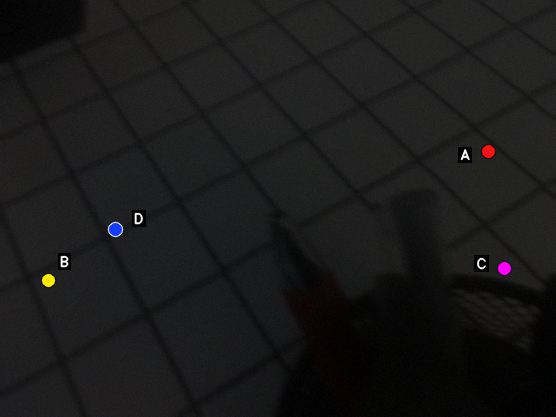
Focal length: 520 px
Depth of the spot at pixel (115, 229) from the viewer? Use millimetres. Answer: 264
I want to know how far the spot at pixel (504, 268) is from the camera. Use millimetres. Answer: 243
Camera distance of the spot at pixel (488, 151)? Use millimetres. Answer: 279
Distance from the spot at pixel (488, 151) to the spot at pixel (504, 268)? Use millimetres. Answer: 69
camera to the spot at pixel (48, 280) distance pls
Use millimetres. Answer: 250
